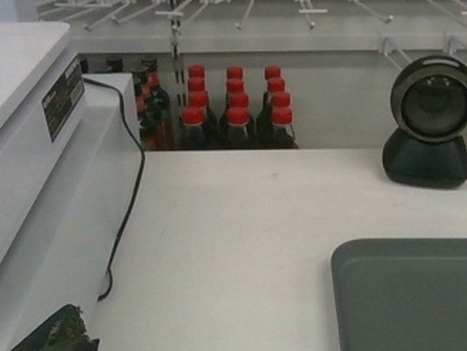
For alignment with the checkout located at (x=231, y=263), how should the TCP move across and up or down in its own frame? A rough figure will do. 0.04 m left and 0.24 m down
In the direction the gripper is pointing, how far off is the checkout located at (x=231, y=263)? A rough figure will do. 0.33 m
